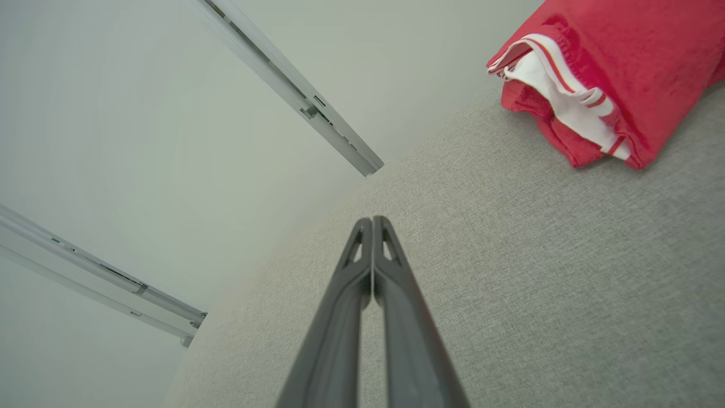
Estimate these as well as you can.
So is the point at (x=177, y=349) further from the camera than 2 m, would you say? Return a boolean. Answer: false
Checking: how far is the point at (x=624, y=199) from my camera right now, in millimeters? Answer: About 172 mm from the camera.
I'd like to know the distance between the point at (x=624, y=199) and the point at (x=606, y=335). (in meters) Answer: My estimate is 0.087 m.
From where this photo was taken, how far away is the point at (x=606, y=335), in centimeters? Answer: 14.1 cm, roughly.
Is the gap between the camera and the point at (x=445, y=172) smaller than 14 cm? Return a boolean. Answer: false
